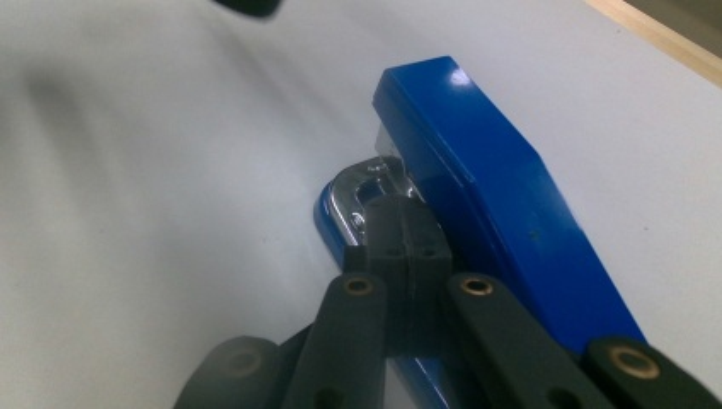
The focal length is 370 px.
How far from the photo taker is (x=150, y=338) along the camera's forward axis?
0.107m

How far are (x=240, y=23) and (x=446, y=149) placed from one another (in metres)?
0.172

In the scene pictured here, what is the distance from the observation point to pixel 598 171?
0.170 metres

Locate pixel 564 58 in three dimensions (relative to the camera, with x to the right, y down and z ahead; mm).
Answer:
(124, -88, 224)

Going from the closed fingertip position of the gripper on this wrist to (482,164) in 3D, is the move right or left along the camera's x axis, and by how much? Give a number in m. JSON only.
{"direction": "right", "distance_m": 0.020}

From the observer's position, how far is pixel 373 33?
216 millimetres

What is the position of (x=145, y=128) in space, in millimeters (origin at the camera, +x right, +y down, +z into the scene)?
(-89, -31, 153)

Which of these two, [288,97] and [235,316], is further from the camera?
[288,97]

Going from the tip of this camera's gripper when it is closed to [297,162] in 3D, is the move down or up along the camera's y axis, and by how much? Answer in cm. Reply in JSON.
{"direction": "up", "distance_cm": 2.3}

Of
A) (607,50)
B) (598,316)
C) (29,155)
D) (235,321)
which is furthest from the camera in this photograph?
(607,50)

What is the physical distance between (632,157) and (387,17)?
156mm

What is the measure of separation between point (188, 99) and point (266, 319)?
0.108m

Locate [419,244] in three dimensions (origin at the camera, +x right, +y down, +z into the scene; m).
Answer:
(0.012, 0.008, 0.075)

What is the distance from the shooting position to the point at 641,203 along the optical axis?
16.2cm

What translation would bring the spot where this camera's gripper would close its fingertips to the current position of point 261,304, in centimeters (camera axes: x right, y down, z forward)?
(-4.0, 2.5, 0.4)

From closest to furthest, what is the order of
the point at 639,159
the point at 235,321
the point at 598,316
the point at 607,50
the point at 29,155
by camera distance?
the point at 598,316, the point at 235,321, the point at 29,155, the point at 639,159, the point at 607,50

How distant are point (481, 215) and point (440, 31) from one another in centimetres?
18.1

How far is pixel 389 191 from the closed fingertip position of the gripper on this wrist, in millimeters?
11

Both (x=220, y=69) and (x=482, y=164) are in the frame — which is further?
(x=220, y=69)

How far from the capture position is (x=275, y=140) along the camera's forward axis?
0.516 feet

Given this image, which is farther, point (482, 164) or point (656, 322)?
point (656, 322)

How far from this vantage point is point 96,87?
6.41 inches

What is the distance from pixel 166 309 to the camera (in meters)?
0.112

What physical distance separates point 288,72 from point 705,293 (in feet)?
0.653

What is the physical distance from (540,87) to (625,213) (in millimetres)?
84

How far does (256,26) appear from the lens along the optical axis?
0.674ft

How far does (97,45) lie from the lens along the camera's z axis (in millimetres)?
180
